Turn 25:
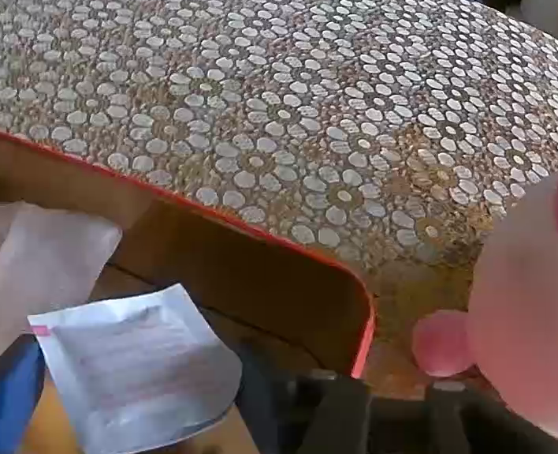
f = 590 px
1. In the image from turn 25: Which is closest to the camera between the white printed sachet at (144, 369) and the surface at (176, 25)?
The white printed sachet at (144, 369).
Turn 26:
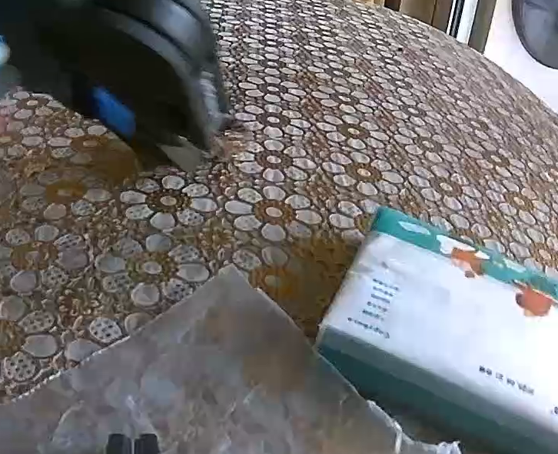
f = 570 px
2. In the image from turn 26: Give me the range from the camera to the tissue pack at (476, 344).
Around 187 mm.
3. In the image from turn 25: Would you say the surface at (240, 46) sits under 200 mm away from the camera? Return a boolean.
false
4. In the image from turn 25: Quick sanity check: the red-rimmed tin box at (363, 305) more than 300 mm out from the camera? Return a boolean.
false
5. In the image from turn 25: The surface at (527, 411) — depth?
Roughly 204 mm from the viewpoint.
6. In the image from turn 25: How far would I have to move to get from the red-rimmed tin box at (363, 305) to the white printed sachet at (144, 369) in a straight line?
About 71 mm apart.
